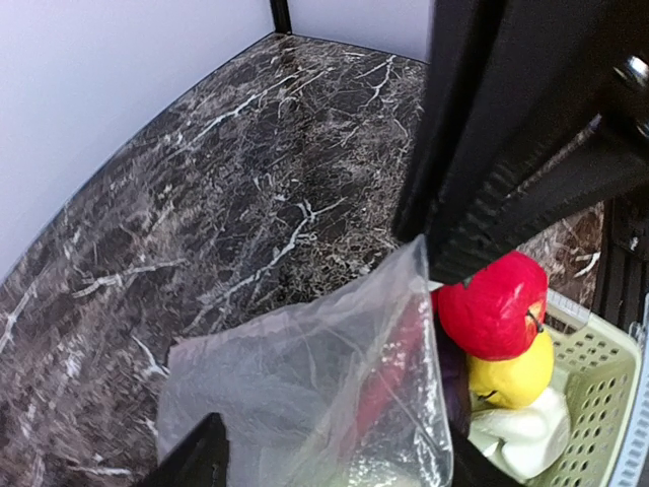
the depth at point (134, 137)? Somewhere near 527 millimeters.
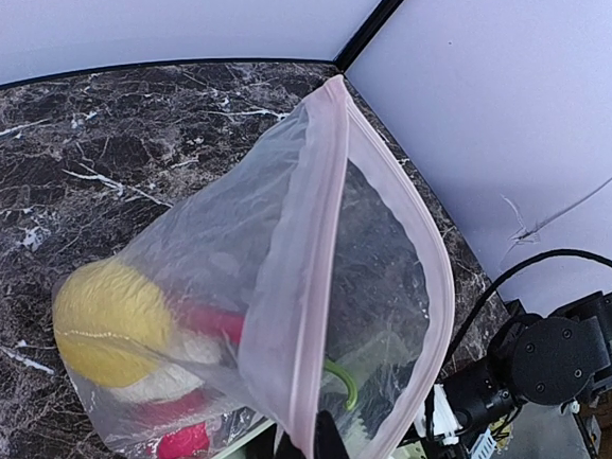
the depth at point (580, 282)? Somewhere near 613 millimeters.
